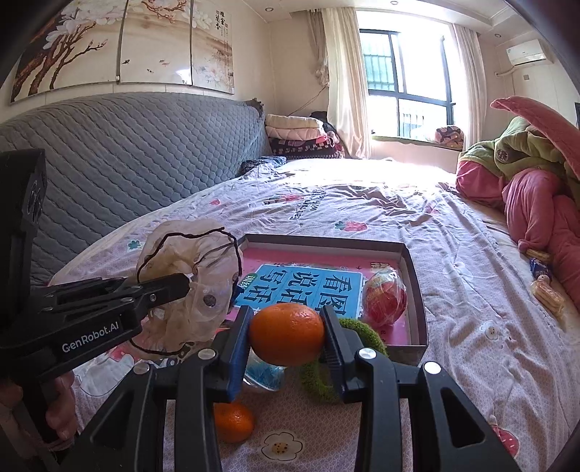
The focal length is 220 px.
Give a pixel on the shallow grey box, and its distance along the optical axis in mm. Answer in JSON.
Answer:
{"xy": [410, 270], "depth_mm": 287}

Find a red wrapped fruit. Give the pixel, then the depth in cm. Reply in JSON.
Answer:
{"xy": [384, 301], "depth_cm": 20.2}

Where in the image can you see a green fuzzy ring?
(363, 330)

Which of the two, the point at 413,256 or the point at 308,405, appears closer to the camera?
the point at 308,405

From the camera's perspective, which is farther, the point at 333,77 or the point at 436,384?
the point at 333,77

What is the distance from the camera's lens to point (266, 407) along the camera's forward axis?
0.163 meters

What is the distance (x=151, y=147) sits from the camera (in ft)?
2.417

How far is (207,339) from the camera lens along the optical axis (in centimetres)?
12.9

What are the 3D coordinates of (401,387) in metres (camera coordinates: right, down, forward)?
(0.040, 0.046, 0.060)

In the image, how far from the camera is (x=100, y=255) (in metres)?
0.406

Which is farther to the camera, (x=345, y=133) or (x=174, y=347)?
(x=345, y=133)

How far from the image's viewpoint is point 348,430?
5.28 inches

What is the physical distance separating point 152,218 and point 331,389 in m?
0.750

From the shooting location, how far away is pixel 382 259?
35.5 centimetres

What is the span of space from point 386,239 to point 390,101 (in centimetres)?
340.7

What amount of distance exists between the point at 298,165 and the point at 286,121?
2.255 ft

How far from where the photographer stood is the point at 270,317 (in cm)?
9.8

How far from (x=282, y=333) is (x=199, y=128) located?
1257 millimetres

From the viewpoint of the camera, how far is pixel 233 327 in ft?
0.304

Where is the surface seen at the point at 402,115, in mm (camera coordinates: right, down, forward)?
(1783, -2151, 2619)
